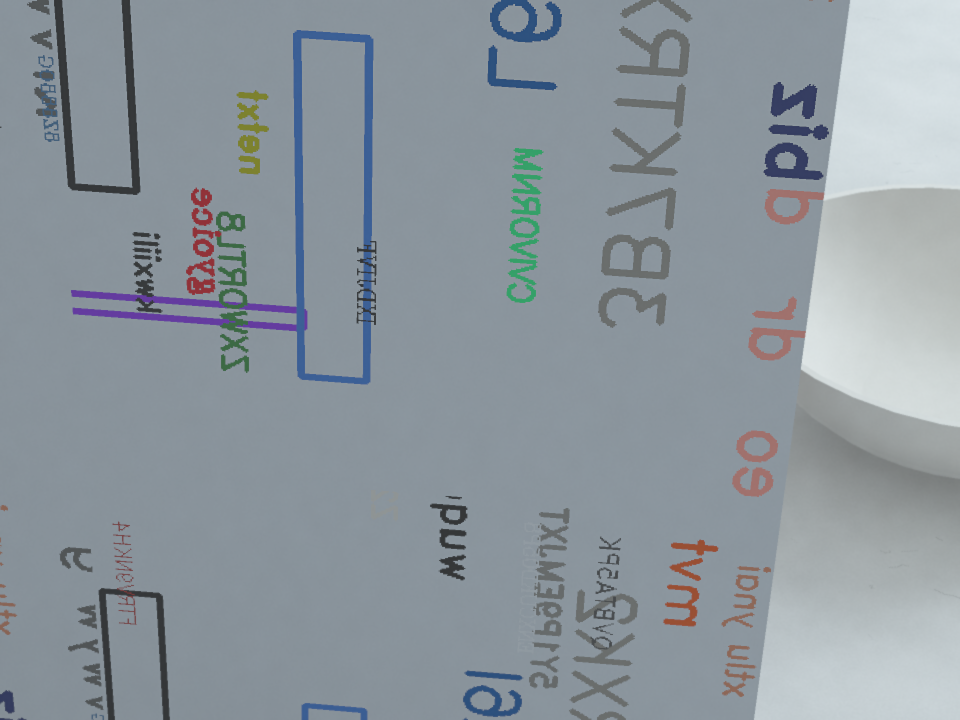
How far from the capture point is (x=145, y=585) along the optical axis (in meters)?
0.522

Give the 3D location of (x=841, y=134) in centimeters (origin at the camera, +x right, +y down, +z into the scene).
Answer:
(16.4, -10.2, 98.7)

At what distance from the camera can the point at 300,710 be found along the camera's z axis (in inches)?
21.21

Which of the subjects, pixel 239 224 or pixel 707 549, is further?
pixel 707 549

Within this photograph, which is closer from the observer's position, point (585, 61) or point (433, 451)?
point (585, 61)

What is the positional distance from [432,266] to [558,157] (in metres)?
0.038

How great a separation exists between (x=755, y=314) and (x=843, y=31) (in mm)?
67

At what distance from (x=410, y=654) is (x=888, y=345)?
0.353 meters

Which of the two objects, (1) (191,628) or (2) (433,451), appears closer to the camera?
(2) (433,451)

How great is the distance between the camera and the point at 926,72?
41.25 inches

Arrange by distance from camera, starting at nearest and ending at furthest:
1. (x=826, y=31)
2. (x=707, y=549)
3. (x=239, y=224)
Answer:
(x=826, y=31) → (x=239, y=224) → (x=707, y=549)

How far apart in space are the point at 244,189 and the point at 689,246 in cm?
9.5

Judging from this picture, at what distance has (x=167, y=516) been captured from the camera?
51.0cm

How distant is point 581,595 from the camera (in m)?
0.512

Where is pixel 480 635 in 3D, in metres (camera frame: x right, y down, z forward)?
(0.000, 0.066, 0.521)

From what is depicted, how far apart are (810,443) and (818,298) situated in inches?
2.86

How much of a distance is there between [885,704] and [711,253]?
24.6cm

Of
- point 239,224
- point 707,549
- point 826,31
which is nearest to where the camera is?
point 826,31

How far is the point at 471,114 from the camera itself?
17.64 inches

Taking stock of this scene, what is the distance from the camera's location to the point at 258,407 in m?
0.492

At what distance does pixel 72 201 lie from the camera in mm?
467

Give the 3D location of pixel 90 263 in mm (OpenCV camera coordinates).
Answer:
(-85, -21, 475)

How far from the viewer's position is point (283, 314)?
478 millimetres
